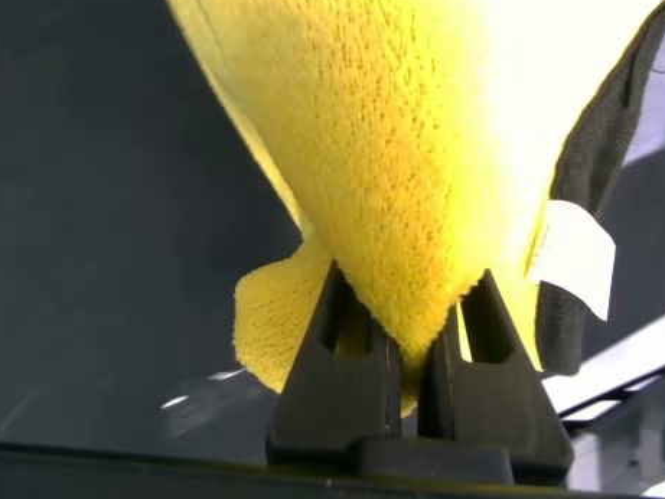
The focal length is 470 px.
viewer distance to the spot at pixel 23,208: 21.3 cm
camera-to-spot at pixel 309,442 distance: 7.3 cm
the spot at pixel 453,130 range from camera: 8.4 cm
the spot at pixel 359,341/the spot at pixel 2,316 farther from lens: the spot at pixel 2,316
